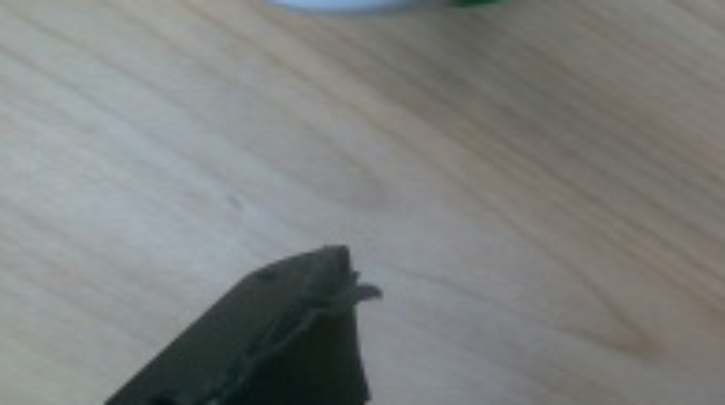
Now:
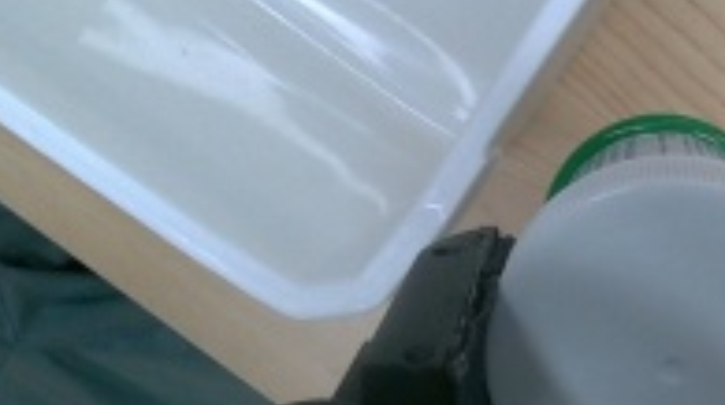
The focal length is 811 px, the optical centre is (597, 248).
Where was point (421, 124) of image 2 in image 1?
out of view
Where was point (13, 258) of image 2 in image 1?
out of view
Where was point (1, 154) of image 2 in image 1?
out of view
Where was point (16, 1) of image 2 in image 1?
out of view
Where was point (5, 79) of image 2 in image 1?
out of view
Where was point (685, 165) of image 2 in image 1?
moved
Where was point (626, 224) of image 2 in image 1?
moved
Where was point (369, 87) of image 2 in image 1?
out of view
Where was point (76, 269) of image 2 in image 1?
out of view
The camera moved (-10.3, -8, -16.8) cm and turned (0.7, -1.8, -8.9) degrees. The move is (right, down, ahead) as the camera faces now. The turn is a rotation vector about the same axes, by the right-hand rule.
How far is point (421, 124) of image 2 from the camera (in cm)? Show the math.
Same point in image 1: out of view, so can't triangulate
Estimated depth ≈ 27.9 cm
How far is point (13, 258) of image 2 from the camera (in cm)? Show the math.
Same point in image 1: out of view, so can't triangulate
Estimated depth ≈ 43.3 cm
